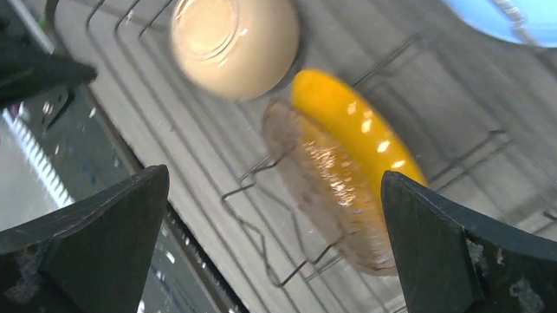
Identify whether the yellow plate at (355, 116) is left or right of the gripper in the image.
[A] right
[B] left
[A]
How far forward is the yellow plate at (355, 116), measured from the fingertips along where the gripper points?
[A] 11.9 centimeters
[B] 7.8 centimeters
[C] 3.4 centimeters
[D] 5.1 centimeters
[B]
